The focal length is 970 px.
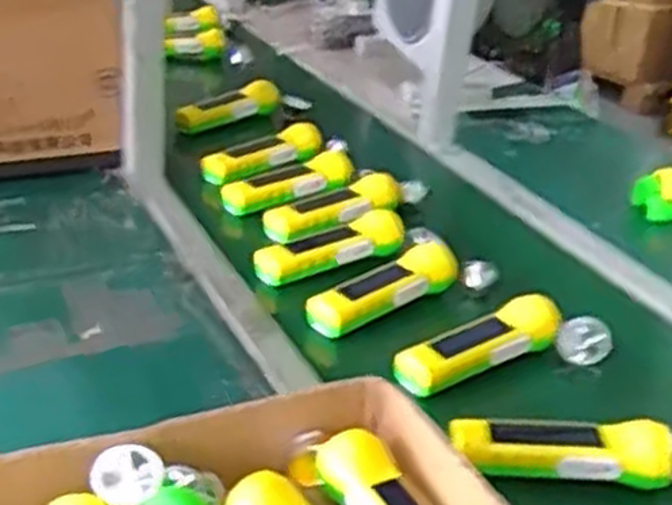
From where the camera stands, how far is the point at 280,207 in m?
1.136

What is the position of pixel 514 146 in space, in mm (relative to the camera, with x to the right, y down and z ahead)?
(252, -150, 1389)

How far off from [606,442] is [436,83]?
81.0 cm

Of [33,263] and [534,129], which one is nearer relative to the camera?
[33,263]

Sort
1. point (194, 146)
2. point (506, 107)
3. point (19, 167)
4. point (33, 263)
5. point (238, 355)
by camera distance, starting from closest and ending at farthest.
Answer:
point (238, 355) < point (33, 263) < point (19, 167) < point (194, 146) < point (506, 107)

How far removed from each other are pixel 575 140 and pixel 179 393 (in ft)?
2.752

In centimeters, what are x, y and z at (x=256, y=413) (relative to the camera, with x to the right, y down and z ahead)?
(-5.7, 11.5, 69.6)

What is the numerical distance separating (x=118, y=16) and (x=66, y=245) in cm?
28.6

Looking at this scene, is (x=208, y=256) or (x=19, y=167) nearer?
(x=208, y=256)

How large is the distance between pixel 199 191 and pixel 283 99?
218mm

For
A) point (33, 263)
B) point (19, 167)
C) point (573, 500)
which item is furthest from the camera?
point (19, 167)

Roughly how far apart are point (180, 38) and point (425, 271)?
88.3cm

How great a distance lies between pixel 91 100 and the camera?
1.163m

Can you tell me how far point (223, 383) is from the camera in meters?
0.859

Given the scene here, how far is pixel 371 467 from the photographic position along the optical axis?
692 mm

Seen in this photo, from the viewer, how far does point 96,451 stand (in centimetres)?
65.4

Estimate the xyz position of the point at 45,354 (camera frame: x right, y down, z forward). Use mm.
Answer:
(-263, 92, 871)

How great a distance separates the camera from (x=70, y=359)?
86.6 centimetres

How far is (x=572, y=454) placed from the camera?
764 mm

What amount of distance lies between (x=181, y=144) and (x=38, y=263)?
1.494 ft

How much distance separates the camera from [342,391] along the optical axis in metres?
0.712

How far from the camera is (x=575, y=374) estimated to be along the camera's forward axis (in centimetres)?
94.2

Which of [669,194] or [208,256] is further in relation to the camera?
[669,194]
